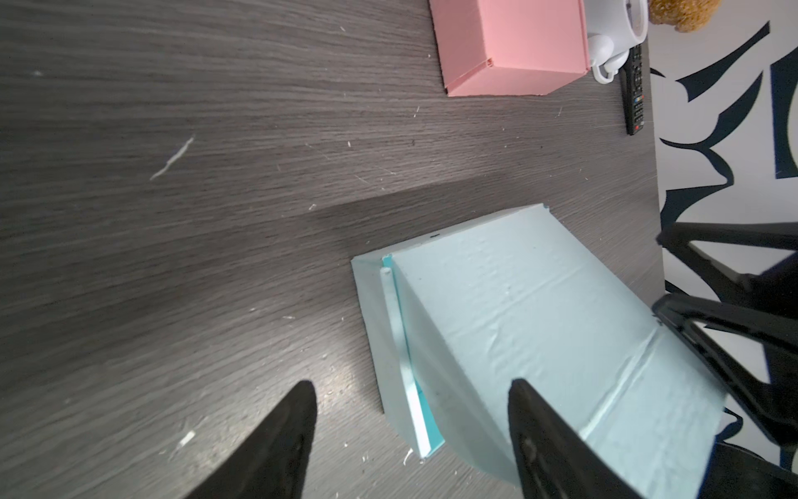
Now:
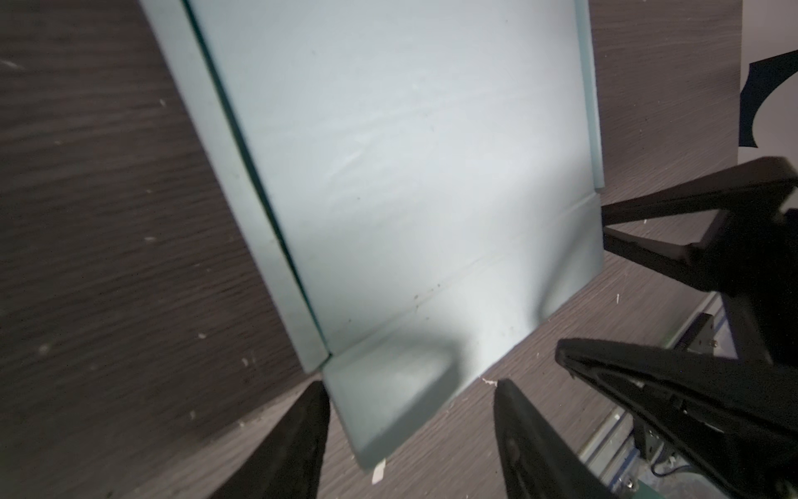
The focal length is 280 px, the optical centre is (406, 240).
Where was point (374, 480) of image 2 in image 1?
out of view
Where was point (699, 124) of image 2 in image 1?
[631, 246]
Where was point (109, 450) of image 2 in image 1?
out of view
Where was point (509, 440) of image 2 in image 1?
on the gripper
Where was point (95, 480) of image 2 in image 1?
out of view
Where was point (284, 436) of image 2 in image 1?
on the gripper
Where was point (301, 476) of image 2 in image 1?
on the gripper
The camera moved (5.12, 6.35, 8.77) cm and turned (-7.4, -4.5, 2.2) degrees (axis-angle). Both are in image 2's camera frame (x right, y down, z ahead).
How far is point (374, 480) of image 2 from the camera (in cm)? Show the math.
In image 1: out of view, so can't triangulate
Depth by eye: about 13.4 cm
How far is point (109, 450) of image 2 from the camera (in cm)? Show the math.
In image 1: out of view, so can't triangulate
Depth by eye: about 8.5 cm
